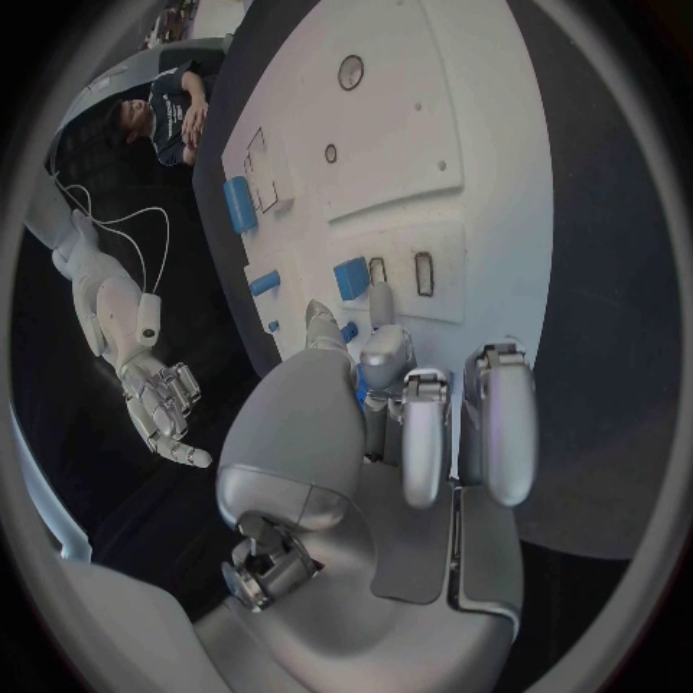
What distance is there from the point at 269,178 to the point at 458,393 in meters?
0.235

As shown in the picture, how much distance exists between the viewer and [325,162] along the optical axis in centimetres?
12.8

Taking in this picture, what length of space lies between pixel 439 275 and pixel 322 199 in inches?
4.16

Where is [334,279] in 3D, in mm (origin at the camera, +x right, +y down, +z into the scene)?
(-14, -51, 182)

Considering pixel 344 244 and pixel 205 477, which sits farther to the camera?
pixel 205 477

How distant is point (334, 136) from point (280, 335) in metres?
0.236

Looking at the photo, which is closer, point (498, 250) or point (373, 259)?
point (498, 250)

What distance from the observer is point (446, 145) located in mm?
77

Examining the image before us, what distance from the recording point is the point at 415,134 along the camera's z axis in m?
0.084

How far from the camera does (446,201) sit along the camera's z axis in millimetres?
96

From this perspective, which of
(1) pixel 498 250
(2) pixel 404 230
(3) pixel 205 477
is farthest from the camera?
(3) pixel 205 477

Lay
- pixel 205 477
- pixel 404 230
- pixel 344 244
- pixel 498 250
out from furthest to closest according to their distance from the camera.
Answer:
1. pixel 205 477
2. pixel 344 244
3. pixel 404 230
4. pixel 498 250

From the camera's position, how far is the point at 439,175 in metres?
0.087

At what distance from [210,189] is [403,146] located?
1.556ft

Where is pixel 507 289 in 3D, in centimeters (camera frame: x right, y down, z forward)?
(9.5, -2.7, 9.3)

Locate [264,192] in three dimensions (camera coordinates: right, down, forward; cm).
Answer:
(-8.8, -12.9, 17.0)

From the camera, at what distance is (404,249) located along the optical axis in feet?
0.399

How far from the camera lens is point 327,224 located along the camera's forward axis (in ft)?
0.530

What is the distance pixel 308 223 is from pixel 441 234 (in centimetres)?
12.7

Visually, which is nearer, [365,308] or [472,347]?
[472,347]

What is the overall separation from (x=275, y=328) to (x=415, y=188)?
247 mm

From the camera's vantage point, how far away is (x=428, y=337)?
14.3 cm

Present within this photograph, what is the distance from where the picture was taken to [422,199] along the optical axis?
0.346 ft
